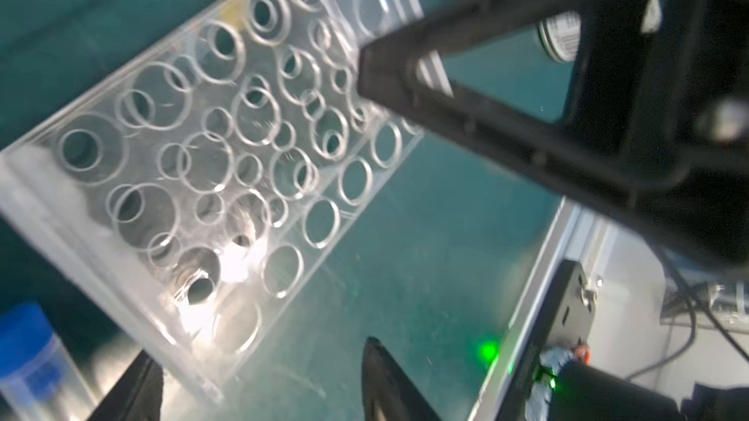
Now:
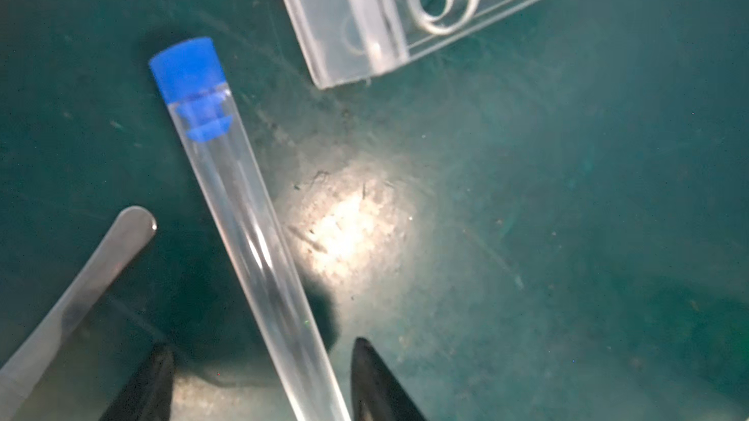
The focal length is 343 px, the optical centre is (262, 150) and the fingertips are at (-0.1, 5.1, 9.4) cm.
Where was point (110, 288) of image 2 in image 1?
out of view
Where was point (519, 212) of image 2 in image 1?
[315, 342]
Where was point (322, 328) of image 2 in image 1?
out of view
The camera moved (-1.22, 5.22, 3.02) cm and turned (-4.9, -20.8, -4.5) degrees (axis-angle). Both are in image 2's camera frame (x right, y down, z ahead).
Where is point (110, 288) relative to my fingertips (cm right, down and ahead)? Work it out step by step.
Match in image 1: out of view, so can't triangulate
Depth by eye ≈ 9.3 cm
Right of the camera ≈ -4.1 cm
Down from the camera ≈ 3.5 cm
From the fingertips = (right, down, depth) − fingertips = (-4.1, 3.5, 9.3) − (-0.1, 5.1, 9.4) = (-4.0, -1.6, -0.1) cm
Would closing now pinch that exact spot? maybe
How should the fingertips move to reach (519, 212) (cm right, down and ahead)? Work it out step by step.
Match in image 1: (315, 342)
Lens distortion: small, but non-square pixels can throw off triangulation
Depth by eye ≈ 11.3 cm
Right of the camera = (x − centre x) × depth / focal length = (519 − 262) × 11.3 / 343 = 8.5 cm
Down from the camera = (y − centre y) × depth / focal length = (212 − 150) × 11.3 / 343 = 2.0 cm
From the fingertips = (right, down, depth) − fingertips = (8.5, 2.0, 11.3) − (-0.1, 5.1, 9.4) = (8.6, -3.1, 1.9) cm
Would closing now pinch that exact spot? no
